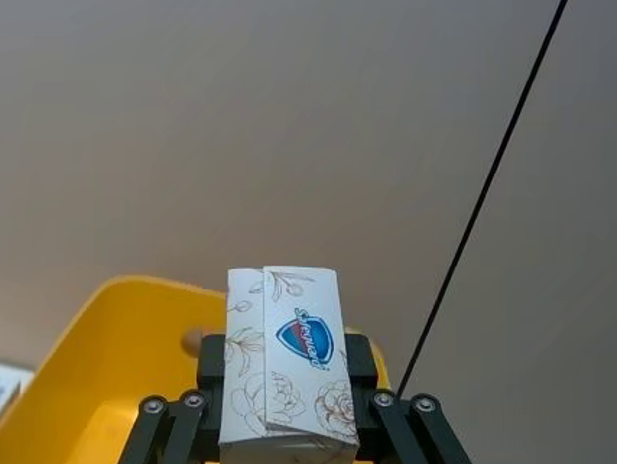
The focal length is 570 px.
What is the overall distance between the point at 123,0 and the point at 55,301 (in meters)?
0.23

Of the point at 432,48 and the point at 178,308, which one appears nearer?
the point at 432,48

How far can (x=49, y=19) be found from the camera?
34.3cm

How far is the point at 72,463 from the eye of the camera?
0.37 meters

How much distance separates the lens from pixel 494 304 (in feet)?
1.41

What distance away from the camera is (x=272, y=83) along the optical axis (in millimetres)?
362

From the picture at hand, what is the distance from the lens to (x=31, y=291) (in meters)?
0.42

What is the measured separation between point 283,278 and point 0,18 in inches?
11.56

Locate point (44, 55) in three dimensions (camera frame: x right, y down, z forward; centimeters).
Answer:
(-17.0, -11.4, 35.1)

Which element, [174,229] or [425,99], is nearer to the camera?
[425,99]

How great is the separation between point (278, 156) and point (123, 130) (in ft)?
0.35

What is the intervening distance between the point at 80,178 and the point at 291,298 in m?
0.28

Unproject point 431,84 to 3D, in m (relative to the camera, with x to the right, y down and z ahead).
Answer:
(0.076, -0.092, 0.364)

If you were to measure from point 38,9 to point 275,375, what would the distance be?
0.30 metres

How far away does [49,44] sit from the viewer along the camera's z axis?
13.72 inches

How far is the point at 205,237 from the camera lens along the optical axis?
0.41 metres

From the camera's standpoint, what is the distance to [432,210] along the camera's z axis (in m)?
0.40

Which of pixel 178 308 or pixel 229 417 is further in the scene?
pixel 178 308

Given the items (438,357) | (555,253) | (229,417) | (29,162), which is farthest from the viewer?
(438,357)

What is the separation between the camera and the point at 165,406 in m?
0.14

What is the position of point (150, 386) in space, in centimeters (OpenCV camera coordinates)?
(-12.2, 12.0, 42.9)

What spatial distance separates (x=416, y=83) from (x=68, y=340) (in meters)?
0.27

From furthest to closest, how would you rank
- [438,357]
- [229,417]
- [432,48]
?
[438,357], [432,48], [229,417]
